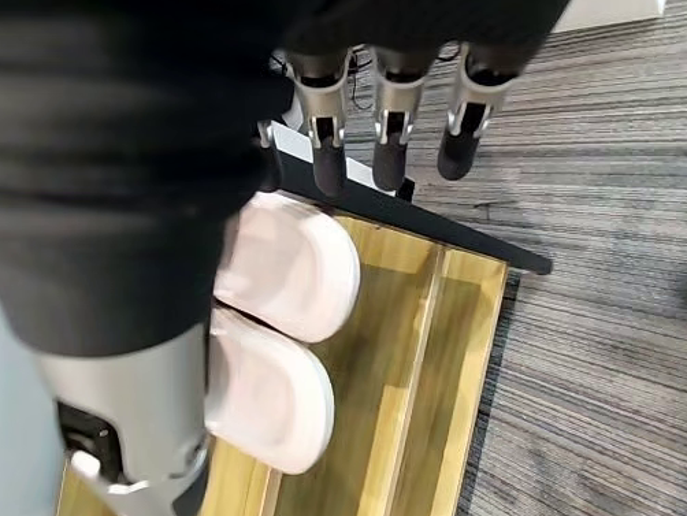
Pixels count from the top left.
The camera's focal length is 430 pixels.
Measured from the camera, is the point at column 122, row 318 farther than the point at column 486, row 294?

no

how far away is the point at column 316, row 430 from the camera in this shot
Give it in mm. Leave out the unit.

255

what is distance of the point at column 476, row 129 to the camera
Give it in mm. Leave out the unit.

159

